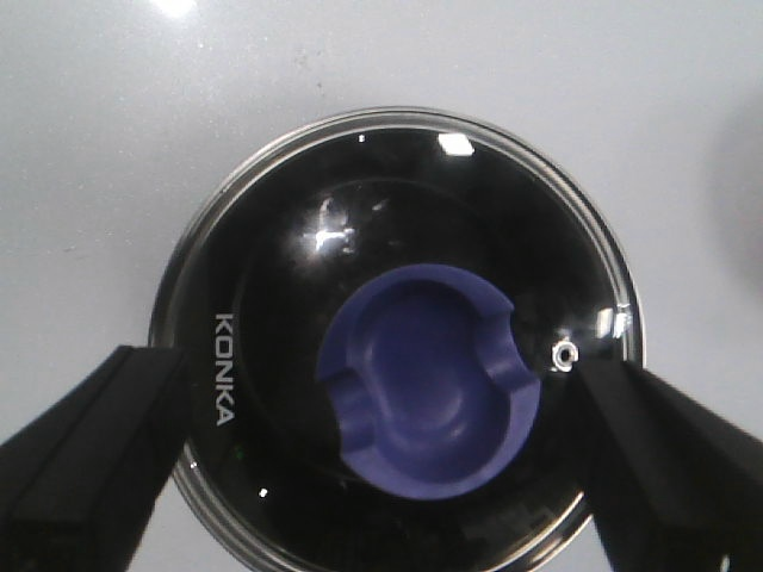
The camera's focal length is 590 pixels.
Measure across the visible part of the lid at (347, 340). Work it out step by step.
Actual span ~ 16.9 cm
Opposite edges: (152, 340), (640, 340)
Span in the image = 640 - 152 = 488 px
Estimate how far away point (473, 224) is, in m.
0.272
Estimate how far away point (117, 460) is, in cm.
8.3
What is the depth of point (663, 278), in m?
0.307
